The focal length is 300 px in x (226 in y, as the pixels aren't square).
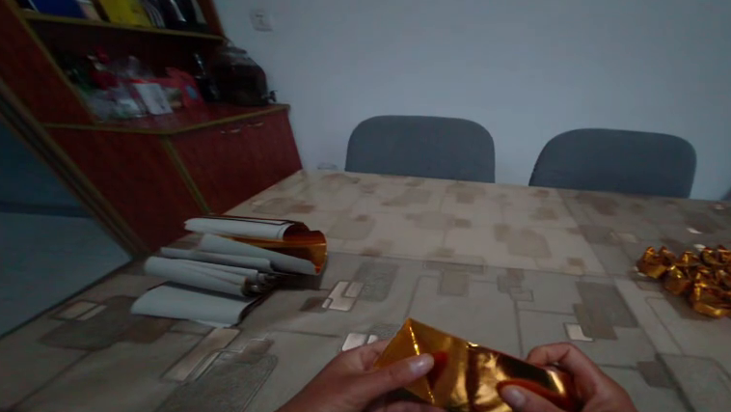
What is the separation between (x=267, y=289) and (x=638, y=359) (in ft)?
1.377

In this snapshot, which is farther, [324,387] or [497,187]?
[497,187]

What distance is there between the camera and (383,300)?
362mm

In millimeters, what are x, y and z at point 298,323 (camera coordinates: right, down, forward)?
(-70, 170, 342)

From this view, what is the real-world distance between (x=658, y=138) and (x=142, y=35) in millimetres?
1752

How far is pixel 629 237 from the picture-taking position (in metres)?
0.440

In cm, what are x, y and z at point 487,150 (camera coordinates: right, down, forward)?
(33.2, -20.2, 79.9)

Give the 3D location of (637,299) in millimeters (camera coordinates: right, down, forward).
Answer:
(348, 159, 306)

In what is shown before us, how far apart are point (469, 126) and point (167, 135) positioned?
102.2 centimetres

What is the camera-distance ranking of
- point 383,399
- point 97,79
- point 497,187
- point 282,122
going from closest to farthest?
point 383,399 < point 497,187 < point 97,79 < point 282,122

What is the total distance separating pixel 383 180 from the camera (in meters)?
0.763

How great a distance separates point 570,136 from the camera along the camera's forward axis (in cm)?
68.1

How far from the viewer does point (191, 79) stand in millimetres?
1716

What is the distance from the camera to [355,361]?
0.220 meters

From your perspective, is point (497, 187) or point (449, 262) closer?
point (449, 262)

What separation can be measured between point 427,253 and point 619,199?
1.720ft

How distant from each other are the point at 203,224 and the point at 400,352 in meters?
0.339

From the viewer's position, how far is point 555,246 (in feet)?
1.444

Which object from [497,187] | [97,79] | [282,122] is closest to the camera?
[497,187]

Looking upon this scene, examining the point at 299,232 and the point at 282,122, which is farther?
the point at 282,122

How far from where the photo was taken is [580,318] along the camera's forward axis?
29.2cm

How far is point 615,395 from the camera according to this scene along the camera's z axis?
0.145 meters

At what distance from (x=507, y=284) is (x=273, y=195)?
0.520 meters
